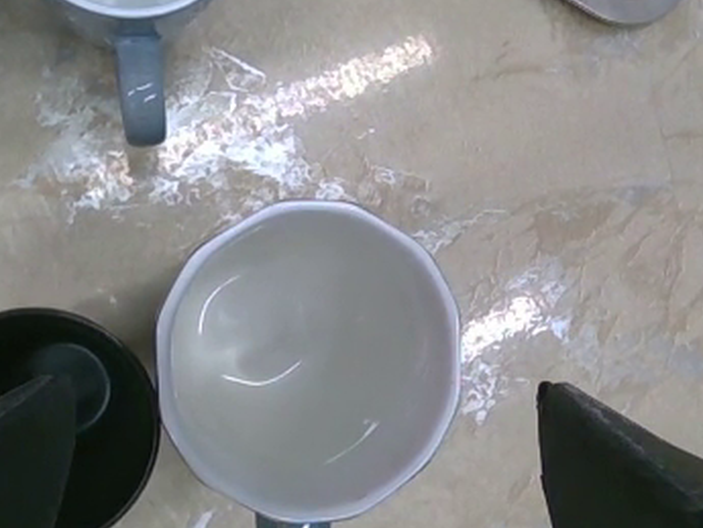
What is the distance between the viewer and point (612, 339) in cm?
35.4

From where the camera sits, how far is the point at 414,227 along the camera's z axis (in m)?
0.33

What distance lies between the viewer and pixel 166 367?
19.5cm

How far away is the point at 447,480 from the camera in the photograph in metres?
0.34

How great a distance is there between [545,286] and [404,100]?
100 millimetres

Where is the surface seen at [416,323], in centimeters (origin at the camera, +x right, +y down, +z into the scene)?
(1.8, 1.7, 22.6)

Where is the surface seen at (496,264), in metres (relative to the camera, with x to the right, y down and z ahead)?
(0.062, 0.000, 0.340)

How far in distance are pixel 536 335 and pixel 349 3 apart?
0.527 feet

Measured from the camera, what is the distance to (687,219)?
364 millimetres

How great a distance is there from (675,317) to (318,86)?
192 millimetres

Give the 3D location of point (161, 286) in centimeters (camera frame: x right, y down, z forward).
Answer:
(-7.3, 0.9, 30.4)

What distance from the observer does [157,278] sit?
0.30 meters

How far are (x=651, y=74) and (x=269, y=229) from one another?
0.23 metres

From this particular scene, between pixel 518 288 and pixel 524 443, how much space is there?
0.07 m

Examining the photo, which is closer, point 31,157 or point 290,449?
point 290,449

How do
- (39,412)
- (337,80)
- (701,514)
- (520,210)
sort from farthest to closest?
(520,210)
(337,80)
(39,412)
(701,514)

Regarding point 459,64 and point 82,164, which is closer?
point 82,164

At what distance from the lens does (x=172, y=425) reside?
0.20 meters

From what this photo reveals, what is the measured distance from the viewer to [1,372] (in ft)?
0.77

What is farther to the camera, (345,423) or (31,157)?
(31,157)

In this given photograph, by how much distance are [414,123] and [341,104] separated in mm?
32

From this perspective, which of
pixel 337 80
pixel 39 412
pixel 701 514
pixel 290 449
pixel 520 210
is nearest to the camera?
pixel 701 514

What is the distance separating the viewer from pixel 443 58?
0.33 metres
